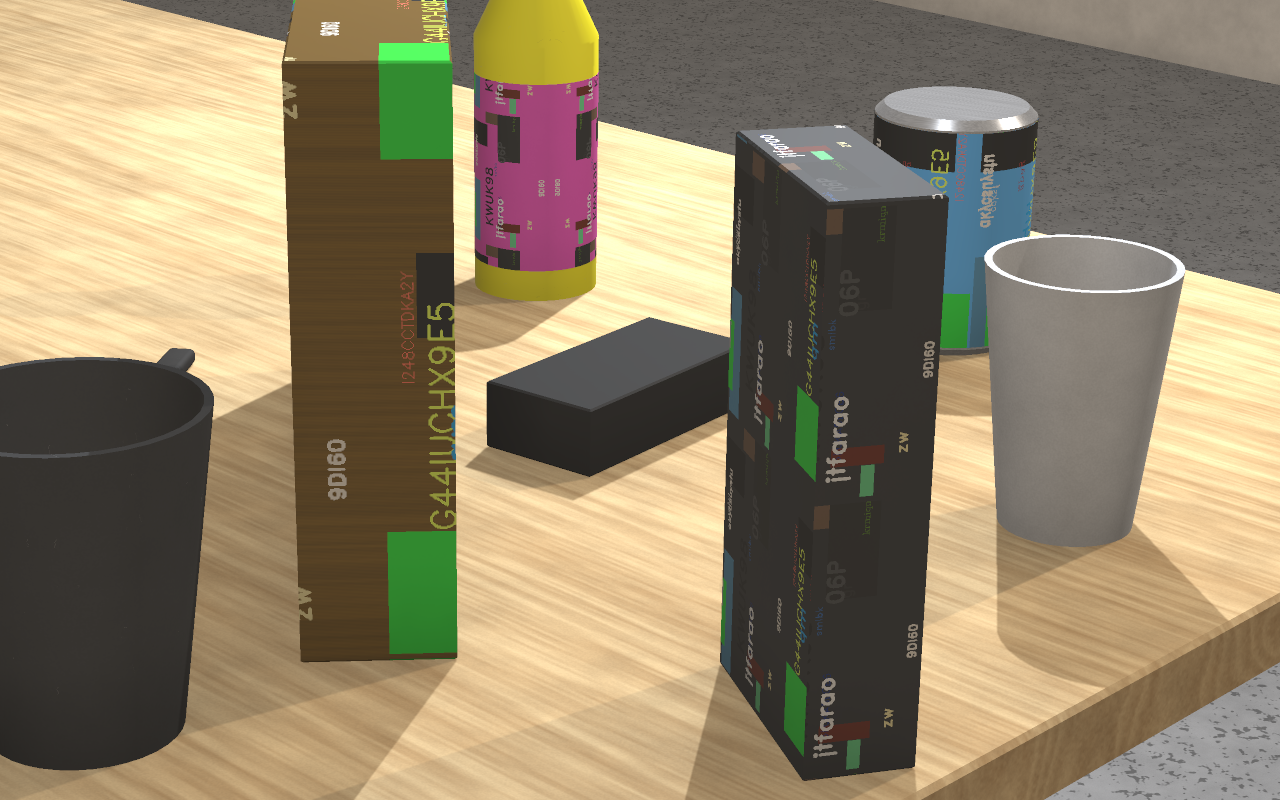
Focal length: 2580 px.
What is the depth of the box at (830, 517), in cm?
80.2
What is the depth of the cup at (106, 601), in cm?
82.6
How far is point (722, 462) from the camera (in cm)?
104.9
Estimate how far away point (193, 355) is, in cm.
114.8
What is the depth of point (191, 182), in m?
1.436
